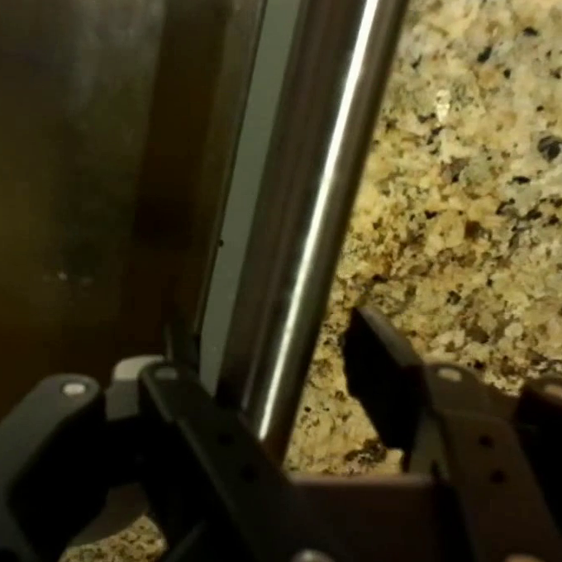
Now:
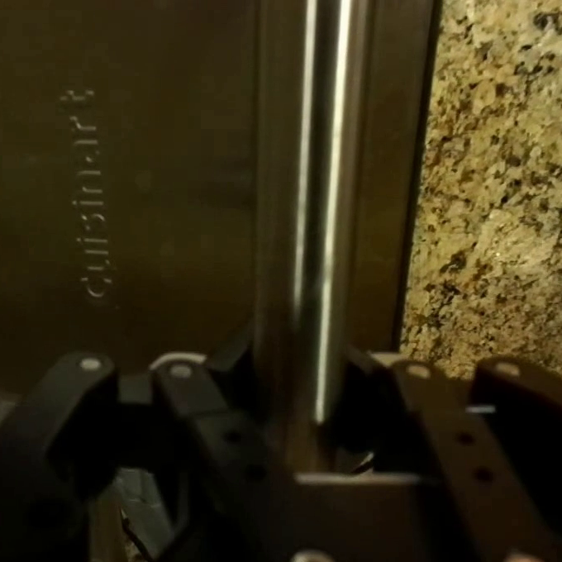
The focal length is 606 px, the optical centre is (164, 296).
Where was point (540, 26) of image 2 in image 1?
[546, 155]
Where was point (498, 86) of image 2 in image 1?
[470, 224]
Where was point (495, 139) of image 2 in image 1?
[454, 297]
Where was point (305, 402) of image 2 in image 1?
on the gripper
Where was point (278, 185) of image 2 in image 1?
moved
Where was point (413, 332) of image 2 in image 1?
hidden
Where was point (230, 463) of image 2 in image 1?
on the gripper
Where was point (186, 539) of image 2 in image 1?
on the gripper
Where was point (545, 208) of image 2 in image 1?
hidden
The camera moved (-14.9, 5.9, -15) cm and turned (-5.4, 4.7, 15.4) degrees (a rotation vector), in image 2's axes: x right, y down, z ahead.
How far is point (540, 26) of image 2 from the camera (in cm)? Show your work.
Same point in image 1: (546, 155)
Lens distortion: small
Corrected for the turn = (546, 155) rotated by (5.4, -4.7, -15.4) degrees = (435, 12)
Disparity in x = 435 - 540 = -105 px
Pixels from centre = 435 - 164 = 271 px
Depth = (focal length * move right - pixels from centre * move ahead) / disparity = (606 * (-14.9) - 271 * (-15)) / (-105) = (-9029.4 - (-4065)) / (-105) = -4964.4 / (-105) = 47.3 cm
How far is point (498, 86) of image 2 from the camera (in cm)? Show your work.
Same point in image 1: (470, 224)
Lens distortion: small
Corrected for the turn = (470, 224) rotated by (5.4, -4.7, -15.4) degrees = (380, 98)
Disparity in x = 380 - 498 = -118 px
Pixels from centre = 380 - 164 = 216 px
Depth = (focal length * move right - pixels from centre * move ahead) / disparity = (606 * (-14.9) - 216 * (-15)) / (-118) = (-9029.4 - (-3240)) / (-118) = -5789.4 / (-118) = 49.1 cm
